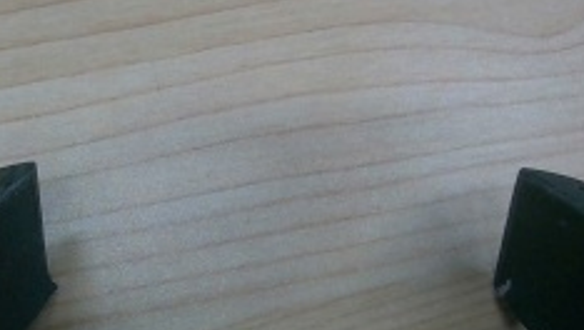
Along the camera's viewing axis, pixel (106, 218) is 0.10 m out.
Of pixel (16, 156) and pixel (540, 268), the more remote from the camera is pixel (16, 156).
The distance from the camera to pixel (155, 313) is 0.10 m.
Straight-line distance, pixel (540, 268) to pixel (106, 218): 0.08 m.
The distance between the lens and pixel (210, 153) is 0.11 m.
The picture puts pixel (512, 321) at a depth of 0.10 m.
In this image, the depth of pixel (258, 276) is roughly 0.10 m.
